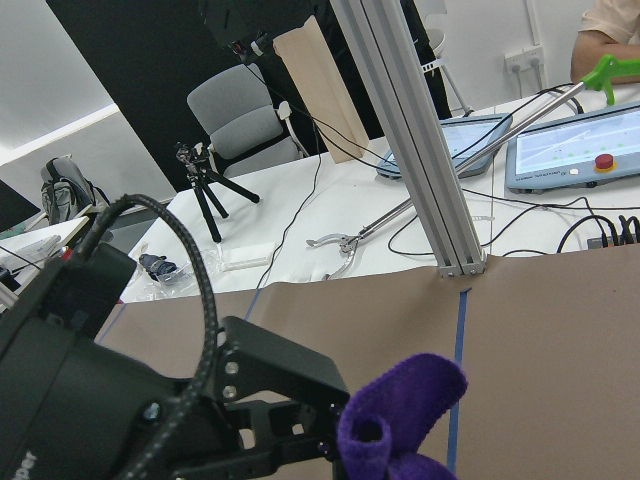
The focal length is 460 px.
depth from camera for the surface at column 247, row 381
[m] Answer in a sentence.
The distance from the camera to the surface at column 247, row 381 is 0.224 m.
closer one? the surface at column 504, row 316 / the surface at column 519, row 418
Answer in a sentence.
Checking the surface at column 504, row 316 against the surface at column 519, row 418, the one with less depth is the surface at column 519, row 418.
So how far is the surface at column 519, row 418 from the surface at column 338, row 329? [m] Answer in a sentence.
The real-world distance between the surface at column 519, row 418 and the surface at column 338, row 329 is approximately 0.300 m.
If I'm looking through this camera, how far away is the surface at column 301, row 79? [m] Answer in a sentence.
The estimated depth of the surface at column 301, row 79 from the camera is 1.283 m.
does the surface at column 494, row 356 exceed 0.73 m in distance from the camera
nope
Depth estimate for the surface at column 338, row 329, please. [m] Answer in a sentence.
The distance from the camera to the surface at column 338, row 329 is 0.736 m.
